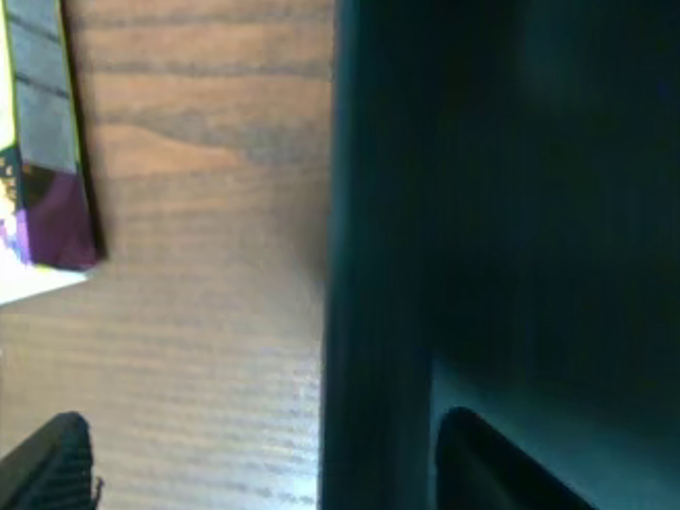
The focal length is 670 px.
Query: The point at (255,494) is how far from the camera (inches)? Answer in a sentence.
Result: The point at (255,494) sits 6.3 in from the camera.
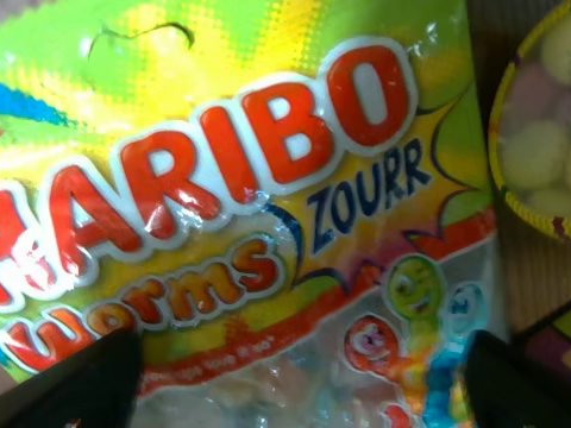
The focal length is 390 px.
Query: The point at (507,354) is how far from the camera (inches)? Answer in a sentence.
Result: The point at (507,354) sits 3.0 in from the camera.
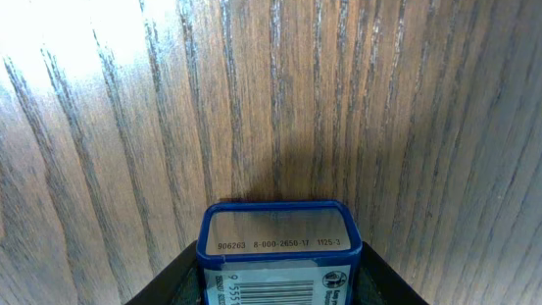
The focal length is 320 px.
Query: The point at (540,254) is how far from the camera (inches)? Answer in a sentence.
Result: The point at (540,254) sits 4.2 in from the camera.
